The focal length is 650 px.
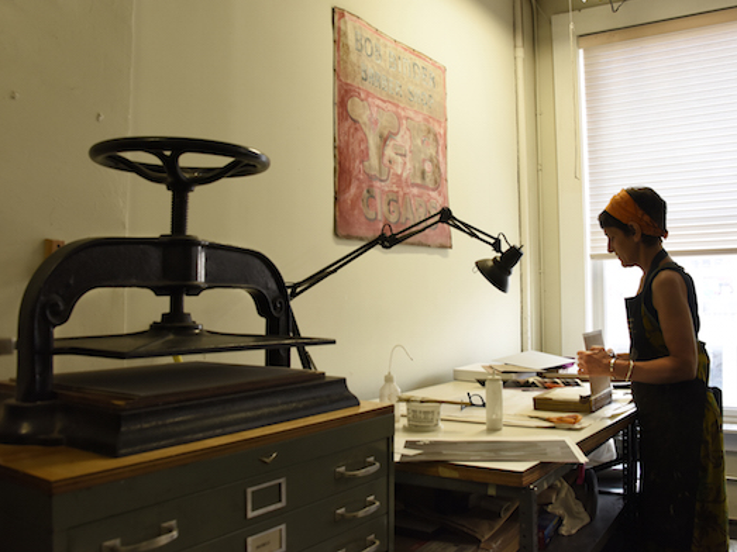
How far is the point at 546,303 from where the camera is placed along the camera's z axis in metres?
4.03

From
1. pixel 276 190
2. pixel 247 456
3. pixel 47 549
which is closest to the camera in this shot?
pixel 47 549

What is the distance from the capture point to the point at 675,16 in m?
3.72

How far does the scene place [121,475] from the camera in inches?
29.8

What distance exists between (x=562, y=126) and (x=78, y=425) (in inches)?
145

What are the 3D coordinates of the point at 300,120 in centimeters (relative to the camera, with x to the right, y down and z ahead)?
(-23, -52, 218)

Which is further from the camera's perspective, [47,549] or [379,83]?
[379,83]

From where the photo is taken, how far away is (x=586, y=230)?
12.8 feet

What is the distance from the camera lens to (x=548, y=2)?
4.07 meters

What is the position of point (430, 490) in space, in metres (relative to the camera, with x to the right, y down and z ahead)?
(0.17, 0.60, 1.82)

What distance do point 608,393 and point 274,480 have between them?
167cm

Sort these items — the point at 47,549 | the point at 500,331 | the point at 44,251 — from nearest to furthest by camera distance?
the point at 47,549 < the point at 44,251 < the point at 500,331

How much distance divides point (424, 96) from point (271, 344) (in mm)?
2117

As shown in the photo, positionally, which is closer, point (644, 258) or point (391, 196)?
point (644, 258)

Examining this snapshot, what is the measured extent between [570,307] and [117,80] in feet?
10.0

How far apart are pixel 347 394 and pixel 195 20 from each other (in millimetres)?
1220

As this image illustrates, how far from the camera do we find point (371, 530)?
1147 millimetres

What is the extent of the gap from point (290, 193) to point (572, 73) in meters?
2.53

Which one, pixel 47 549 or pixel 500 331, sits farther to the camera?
pixel 500 331

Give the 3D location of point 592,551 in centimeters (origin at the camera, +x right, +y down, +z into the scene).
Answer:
(69, 84, 199)

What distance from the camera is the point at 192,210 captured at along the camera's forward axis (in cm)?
176

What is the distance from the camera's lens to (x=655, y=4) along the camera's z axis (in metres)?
3.78

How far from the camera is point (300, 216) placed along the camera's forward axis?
2.16m
